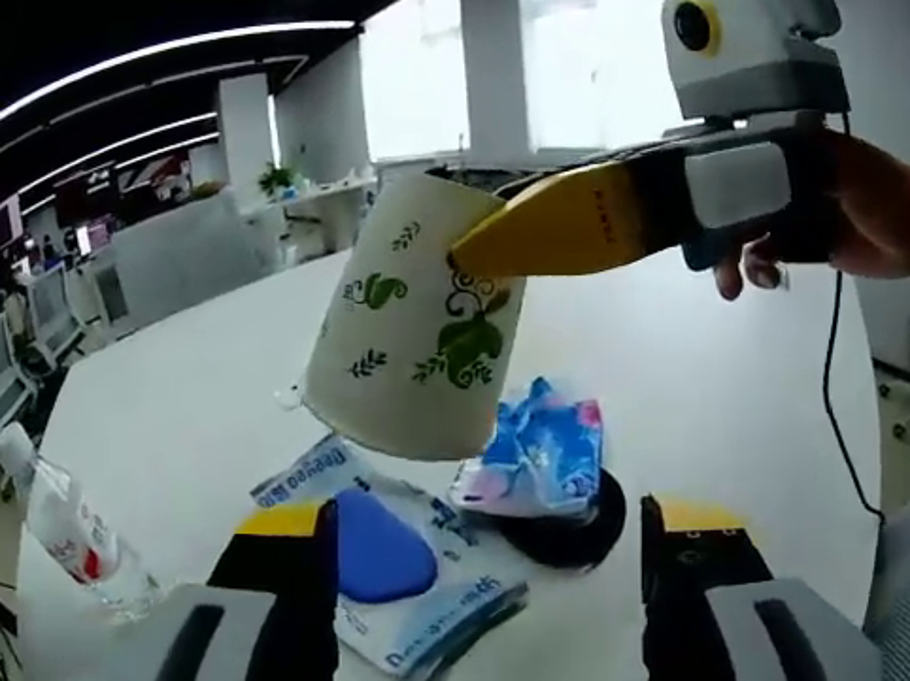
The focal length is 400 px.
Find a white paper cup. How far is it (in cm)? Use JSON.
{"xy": [410, 355], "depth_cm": 11.0}
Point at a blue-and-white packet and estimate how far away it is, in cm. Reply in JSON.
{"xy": [410, 638], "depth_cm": 18.2}
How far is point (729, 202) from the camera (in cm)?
8.6
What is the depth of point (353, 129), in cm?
411.7
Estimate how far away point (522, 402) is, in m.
0.346
